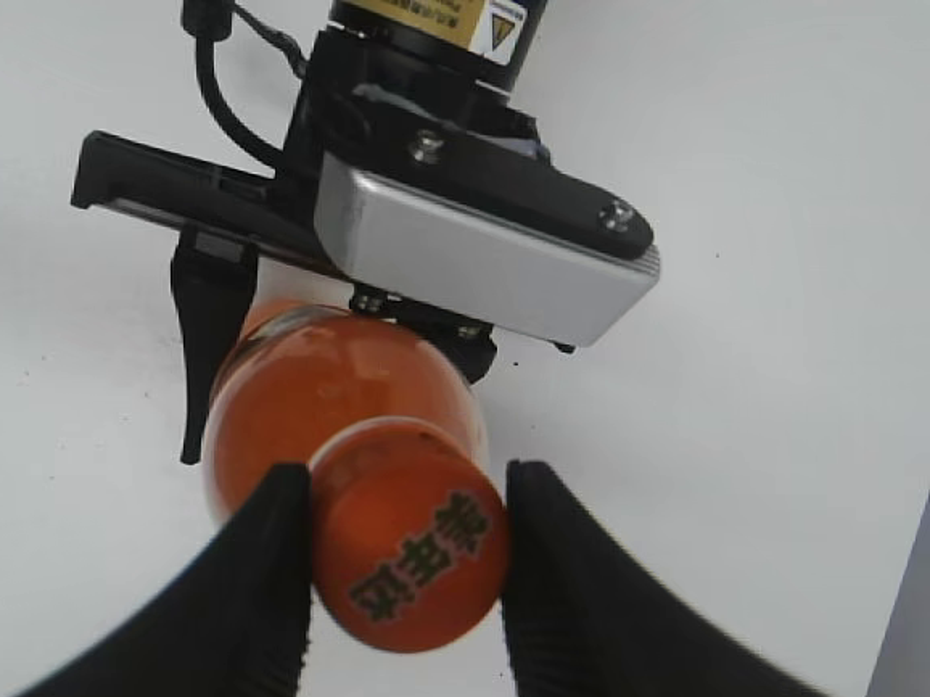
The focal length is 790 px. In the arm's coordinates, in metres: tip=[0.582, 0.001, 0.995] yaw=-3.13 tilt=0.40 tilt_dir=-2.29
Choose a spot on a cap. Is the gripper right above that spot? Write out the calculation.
Cap: pixel (411, 541)
Where the gripper would land: (411, 524)
Gap right in the picture ≈ -0.003 m
Gap up in the picture ≈ 0.002 m
Picture right, in the arm's axes = (cos(yaw), sin(yaw)) = (cos(-3.13), sin(-3.13)) = (-1.000, -0.012)
Picture up, in the arm's axes = (-sin(yaw), cos(yaw)) = (0.012, -1.000)
Move = gap right · picture right + gap up · picture up = -0.003 · (-1.000, -0.012) + 0.002 · (0.012, -1.000) = (0.003, -0.002) m
Goal = tip + move = (0.582, 0.001) + (0.003, -0.002) = (0.585, -0.001) m
Distance to move = √(0.003² + (-0.002)²) = 0.004 m
Lined up (within 0.02 m)? 0.004 < 0.02, so yes
